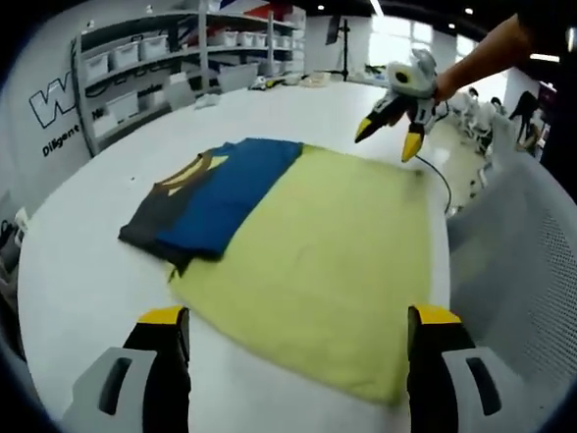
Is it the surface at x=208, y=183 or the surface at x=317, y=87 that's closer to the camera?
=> the surface at x=208, y=183
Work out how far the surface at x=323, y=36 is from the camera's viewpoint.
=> 3.67 m
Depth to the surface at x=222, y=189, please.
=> 0.30 m
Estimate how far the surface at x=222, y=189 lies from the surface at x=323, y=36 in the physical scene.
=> 5.60 m
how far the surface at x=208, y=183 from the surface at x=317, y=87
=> 1.16 m
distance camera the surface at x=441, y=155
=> 2.31 m
